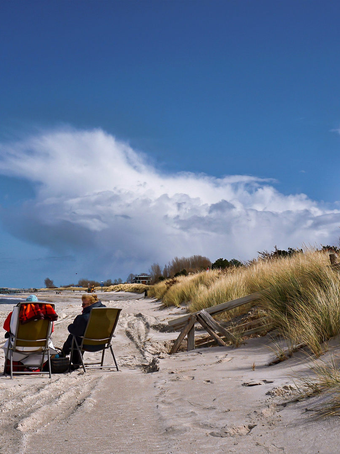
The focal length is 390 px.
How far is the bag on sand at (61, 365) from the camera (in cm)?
681.8
